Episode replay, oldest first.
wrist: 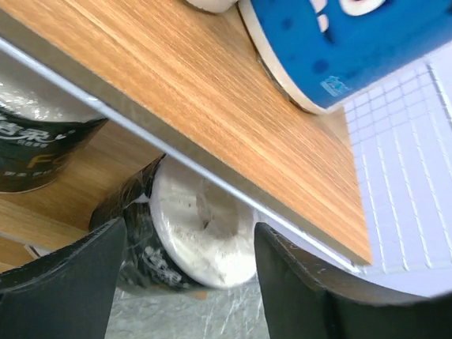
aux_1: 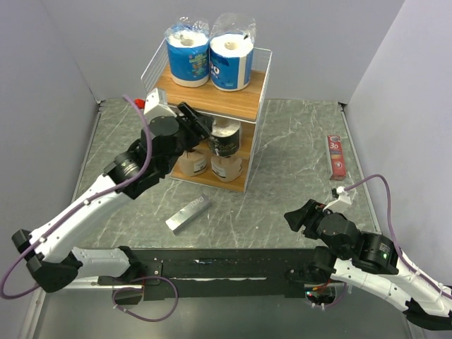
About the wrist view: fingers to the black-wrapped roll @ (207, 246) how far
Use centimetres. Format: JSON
{"value_cm": 4.6}
